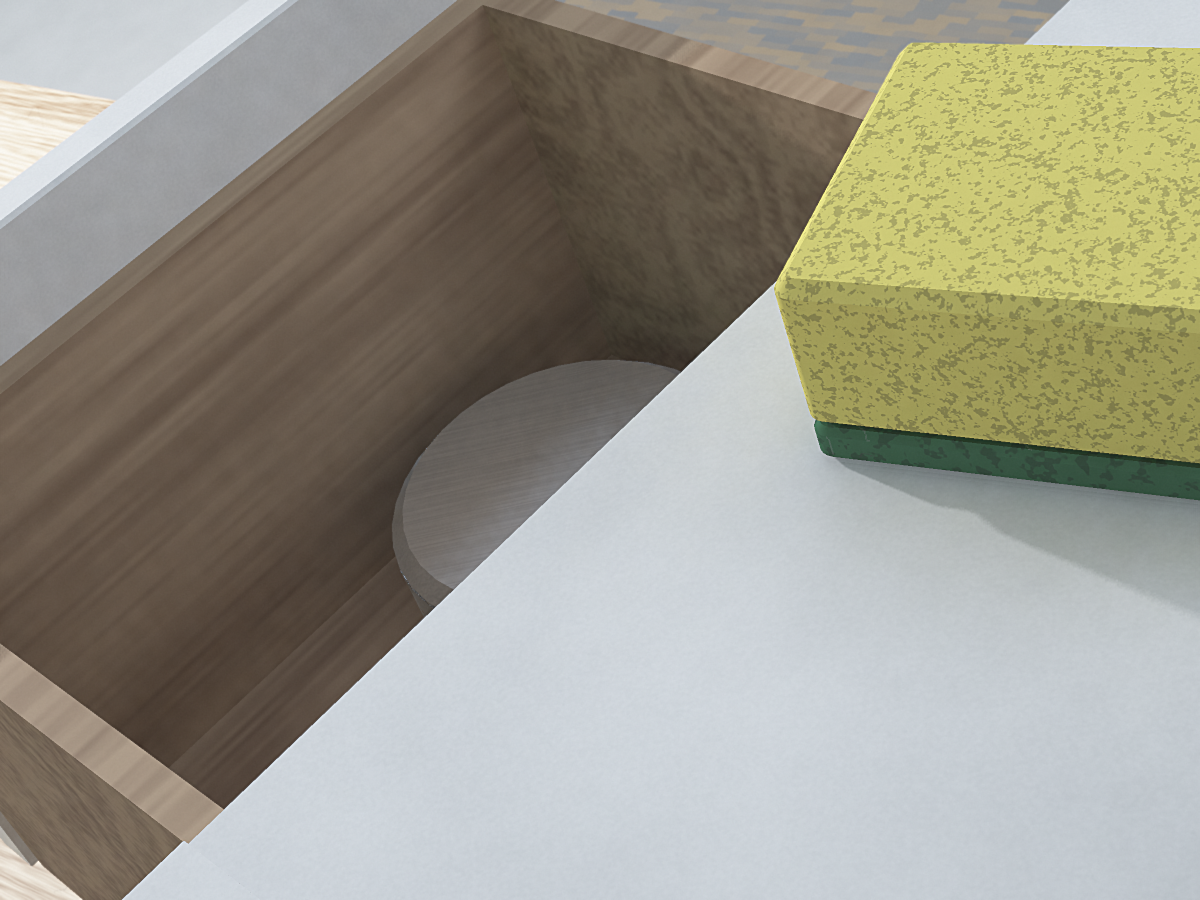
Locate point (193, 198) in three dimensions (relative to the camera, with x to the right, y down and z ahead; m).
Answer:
(-0.089, -0.055, 0.476)

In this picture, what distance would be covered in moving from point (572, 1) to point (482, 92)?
2384 millimetres

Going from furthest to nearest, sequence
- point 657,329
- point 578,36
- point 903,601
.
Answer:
point 657,329
point 578,36
point 903,601

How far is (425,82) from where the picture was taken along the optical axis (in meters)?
0.50

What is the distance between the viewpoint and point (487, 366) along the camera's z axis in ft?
1.80

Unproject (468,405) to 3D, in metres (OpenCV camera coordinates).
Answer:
(-0.033, -0.011, 0.548)

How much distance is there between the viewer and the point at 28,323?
457 mm

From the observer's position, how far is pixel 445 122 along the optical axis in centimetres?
51.0

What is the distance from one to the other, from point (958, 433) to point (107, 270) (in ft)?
0.78

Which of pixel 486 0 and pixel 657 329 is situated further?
pixel 657 329

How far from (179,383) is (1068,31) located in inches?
8.47

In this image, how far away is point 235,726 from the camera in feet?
1.71

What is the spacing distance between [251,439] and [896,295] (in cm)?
25.3

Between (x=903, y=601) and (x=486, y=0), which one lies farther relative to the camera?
(x=486, y=0)

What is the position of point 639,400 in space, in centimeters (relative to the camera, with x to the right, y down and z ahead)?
(0.9, -1.2, 51.0)

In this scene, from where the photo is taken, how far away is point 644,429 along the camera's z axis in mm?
321

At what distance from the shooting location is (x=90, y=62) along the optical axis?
6.950 ft

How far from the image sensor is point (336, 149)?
0.49 meters

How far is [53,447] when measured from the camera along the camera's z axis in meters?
0.46

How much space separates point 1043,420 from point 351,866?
106mm

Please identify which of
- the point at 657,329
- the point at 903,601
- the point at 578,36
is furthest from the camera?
the point at 657,329

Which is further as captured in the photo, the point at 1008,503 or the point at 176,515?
the point at 176,515

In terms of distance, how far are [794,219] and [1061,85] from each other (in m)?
0.18
